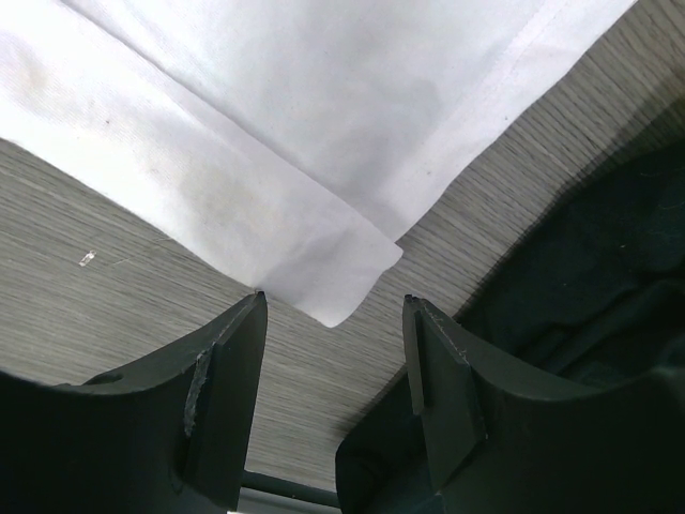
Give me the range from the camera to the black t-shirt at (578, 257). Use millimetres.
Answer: Maybe 164 mm.
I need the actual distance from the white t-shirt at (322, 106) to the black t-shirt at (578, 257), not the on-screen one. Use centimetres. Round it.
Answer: That's roughly 11 cm.
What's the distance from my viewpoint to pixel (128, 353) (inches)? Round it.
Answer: 7 in or so.
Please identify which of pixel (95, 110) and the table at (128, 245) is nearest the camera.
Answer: Pixel (95, 110) sits closer.
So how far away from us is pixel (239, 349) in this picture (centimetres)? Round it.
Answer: About 11 cm from the camera.
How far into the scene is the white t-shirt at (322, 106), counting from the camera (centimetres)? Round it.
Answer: Looks like 13 cm.
